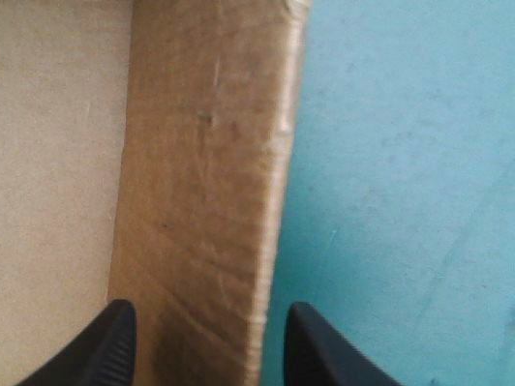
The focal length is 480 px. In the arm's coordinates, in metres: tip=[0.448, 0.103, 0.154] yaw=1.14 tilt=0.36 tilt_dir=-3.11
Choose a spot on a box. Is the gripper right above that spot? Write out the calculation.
Box: at (38, 215)
Spot straight below the gripper: (235, 282)
Error right in the picture ≈ -0.080 m
Error up in the picture ≈ 0.025 m
Picture right, in the arm's axes = (cos(yaw), sin(yaw)) = (cos(1.14), sin(1.14)) = (0.418, 0.909)
Picture up, in the arm's axes = (-sin(yaw), cos(yaw)) = (-0.909, 0.418)
Move = error right * picture right + error up * picture up = -0.080 * (0.418, 0.909) + 0.025 * (-0.909, 0.418) = (-0.056, -0.062) m
New position = tip + move = (0.448, 0.103) + (-0.056, -0.062) = (0.392, 0.041) m
Distance to move = sqrt((-0.056)^2 + (-0.062)^2) = 0.084 m
Lined up (within 0.02 m)? 0.084 >= 0.02, so no
